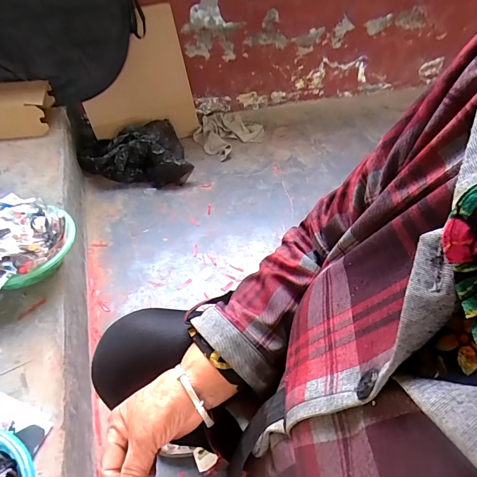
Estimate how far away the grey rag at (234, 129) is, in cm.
160.3
